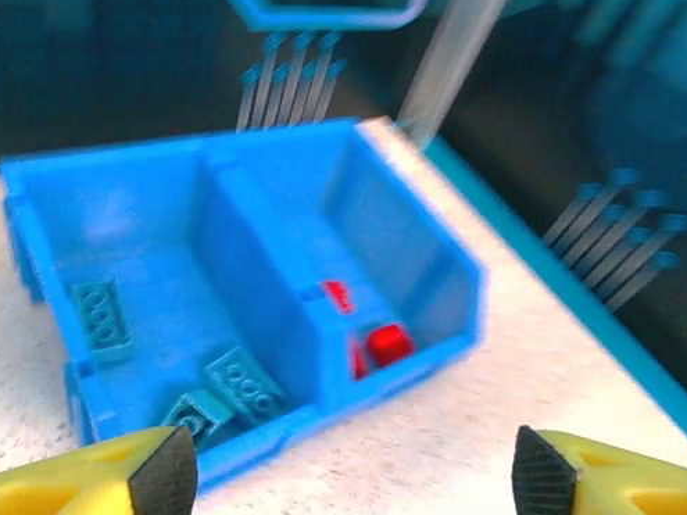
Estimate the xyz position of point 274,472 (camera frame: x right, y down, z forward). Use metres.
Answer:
(-0.051, 0.157, 0.393)

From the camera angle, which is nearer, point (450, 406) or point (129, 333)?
point (129, 333)

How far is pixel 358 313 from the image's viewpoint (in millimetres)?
516

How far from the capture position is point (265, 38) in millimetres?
559

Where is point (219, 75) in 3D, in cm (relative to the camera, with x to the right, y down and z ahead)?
(-12.8, -18.9, 56.1)

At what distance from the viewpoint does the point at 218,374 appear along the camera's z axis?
1.358 feet

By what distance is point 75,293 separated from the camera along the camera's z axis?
1.369 feet

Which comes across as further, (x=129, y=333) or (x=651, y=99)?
(x=651, y=99)

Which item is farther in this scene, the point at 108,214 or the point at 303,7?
the point at 303,7

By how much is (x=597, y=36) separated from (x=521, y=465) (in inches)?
24.08

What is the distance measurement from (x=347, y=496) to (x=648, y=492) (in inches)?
14.27

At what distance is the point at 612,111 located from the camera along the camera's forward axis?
1.918 ft

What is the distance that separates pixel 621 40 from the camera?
1.838ft

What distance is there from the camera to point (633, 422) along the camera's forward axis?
0.530m

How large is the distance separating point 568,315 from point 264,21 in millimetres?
456

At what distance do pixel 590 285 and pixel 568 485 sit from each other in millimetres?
645

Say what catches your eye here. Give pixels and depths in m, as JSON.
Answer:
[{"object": "bin", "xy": [417, 261], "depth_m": 0.489}]

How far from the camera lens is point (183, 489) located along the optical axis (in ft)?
0.292
